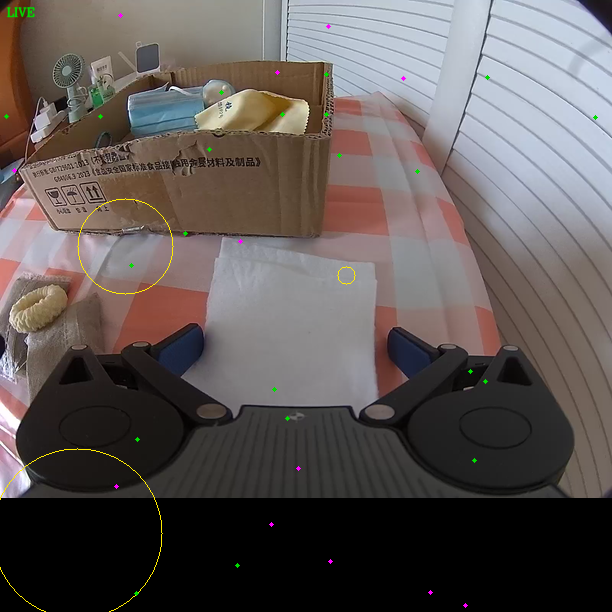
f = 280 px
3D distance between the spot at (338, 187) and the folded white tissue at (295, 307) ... 0.12 meters
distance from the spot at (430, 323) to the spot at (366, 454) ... 0.13 meters
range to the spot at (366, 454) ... 0.04 meters
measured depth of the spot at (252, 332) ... 0.15 meters
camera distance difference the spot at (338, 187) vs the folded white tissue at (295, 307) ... 0.07 meters
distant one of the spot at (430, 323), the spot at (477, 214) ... the spot at (477, 214)
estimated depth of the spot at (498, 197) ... 0.24 meters
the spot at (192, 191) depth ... 0.16 meters
